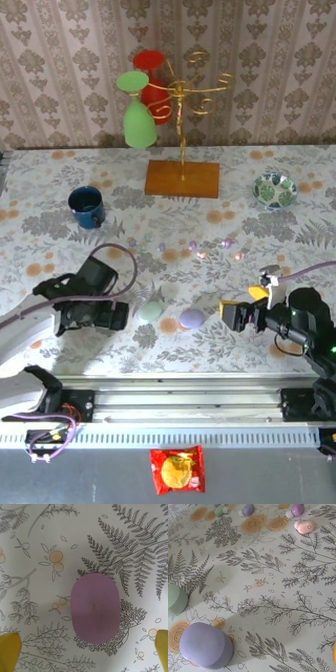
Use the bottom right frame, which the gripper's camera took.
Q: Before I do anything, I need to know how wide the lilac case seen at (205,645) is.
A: 3.9 cm
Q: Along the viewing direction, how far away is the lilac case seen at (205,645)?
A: 20.5 cm
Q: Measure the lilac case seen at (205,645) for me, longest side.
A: 6.0 cm
